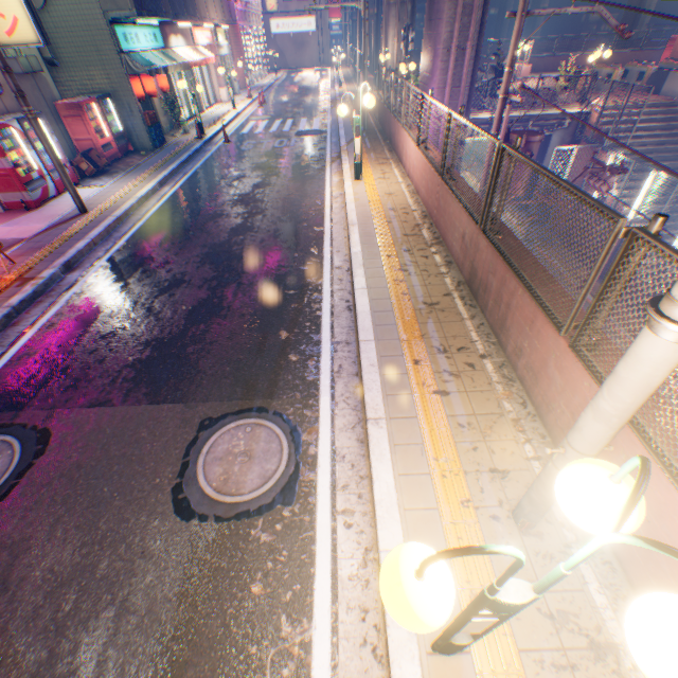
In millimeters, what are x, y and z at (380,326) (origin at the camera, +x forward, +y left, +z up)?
(5270, -650, 189)

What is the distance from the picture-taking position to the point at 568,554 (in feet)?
9.55

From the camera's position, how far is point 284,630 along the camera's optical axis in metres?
2.79

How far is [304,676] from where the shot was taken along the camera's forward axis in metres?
2.59

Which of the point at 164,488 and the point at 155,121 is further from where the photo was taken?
the point at 155,121

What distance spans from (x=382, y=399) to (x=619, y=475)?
3.06m

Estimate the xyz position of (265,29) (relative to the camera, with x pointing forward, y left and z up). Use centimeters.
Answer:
(4675, 1015, 4273)

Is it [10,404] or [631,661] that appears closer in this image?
[631,661]

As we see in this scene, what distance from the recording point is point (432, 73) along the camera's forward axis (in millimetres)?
12945

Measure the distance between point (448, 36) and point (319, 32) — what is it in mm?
47842

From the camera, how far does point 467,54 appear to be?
12.1m

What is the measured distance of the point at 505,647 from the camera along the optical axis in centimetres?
249

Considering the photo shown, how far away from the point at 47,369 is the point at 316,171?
1019 cm

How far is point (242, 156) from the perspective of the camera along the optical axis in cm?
1422

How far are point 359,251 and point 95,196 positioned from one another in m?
9.15

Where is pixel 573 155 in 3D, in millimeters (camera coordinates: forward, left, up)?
(16453, -11389, 8921)

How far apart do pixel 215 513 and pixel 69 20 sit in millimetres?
17813

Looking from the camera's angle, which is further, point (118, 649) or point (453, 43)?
point (453, 43)

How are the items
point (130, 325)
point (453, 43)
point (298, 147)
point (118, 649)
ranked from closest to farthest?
point (118, 649)
point (130, 325)
point (453, 43)
point (298, 147)

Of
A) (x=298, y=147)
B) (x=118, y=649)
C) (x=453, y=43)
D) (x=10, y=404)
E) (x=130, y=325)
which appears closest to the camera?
(x=118, y=649)

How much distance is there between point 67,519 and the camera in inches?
139

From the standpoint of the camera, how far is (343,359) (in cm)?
505

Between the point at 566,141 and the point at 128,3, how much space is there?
20.4 m
